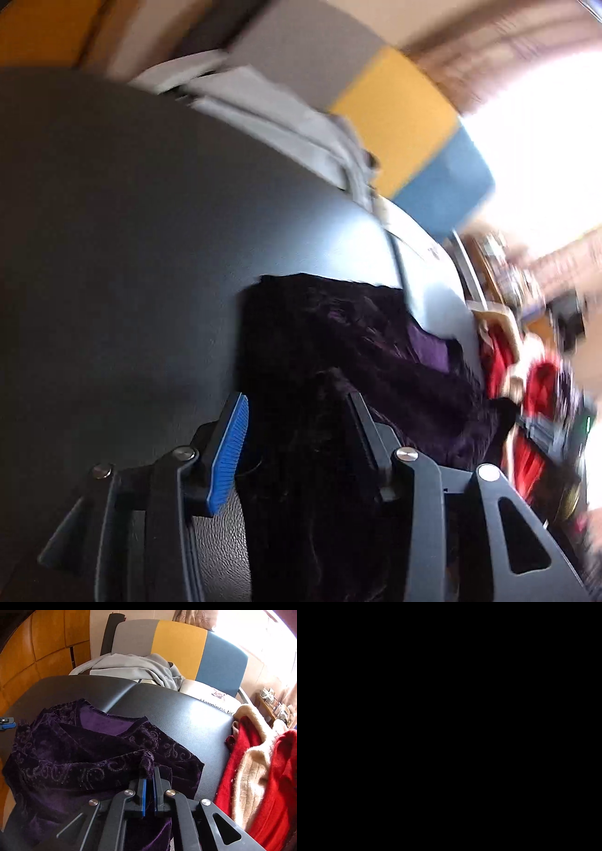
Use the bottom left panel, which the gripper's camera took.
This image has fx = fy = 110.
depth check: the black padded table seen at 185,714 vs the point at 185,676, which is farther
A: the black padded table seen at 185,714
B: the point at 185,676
B
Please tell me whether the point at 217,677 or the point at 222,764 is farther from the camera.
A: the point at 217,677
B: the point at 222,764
A
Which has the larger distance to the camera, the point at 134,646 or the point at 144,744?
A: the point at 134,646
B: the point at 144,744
A
